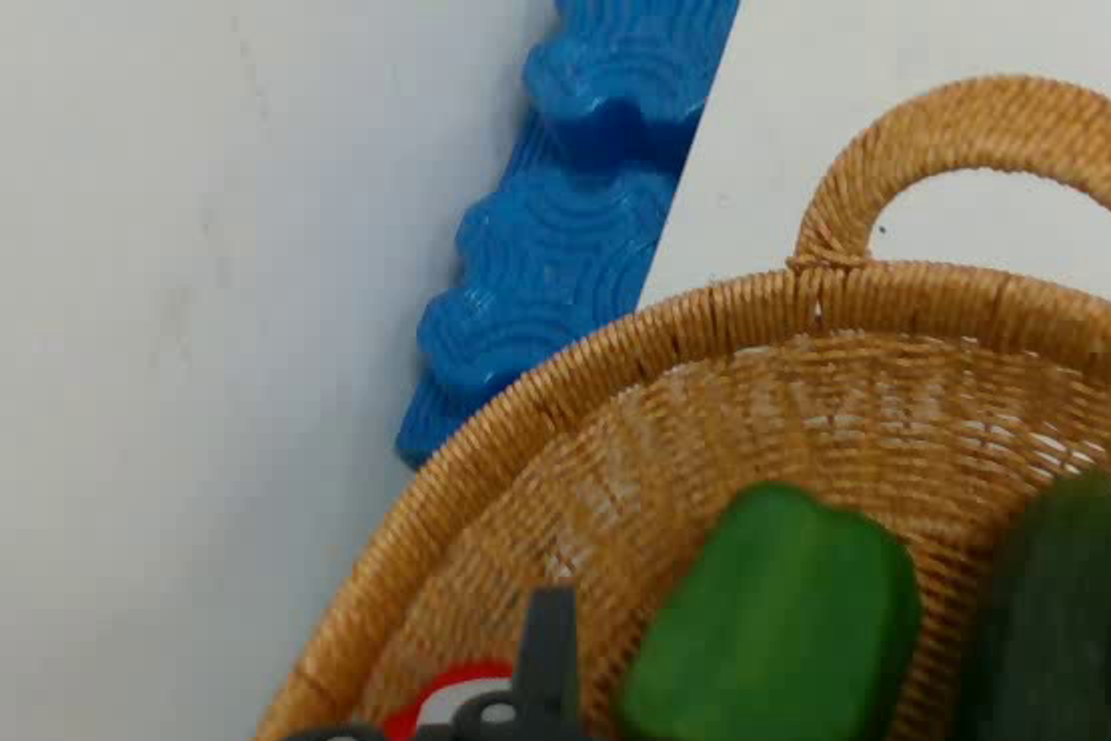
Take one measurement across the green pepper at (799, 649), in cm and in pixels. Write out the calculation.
Actual size ~ 5.7 cm
Opposite edges: (673, 592), (895, 694)
Size in pixels = sqrt((895 - 673)**2 + (694 - 592)**2) = 244 px
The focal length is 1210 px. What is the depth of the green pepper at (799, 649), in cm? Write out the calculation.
Distance from the camera = focal length * actual size / size in pixels = 1210 * 5.7 / 244 = 28.3 cm
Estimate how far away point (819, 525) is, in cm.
28.6
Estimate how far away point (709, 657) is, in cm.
27.6
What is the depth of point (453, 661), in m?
0.323
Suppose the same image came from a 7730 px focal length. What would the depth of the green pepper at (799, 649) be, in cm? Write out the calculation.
Distance from the camera = focal length * actual size / size in pixels = 7730 * 5.7 / 244 = 180.6 cm
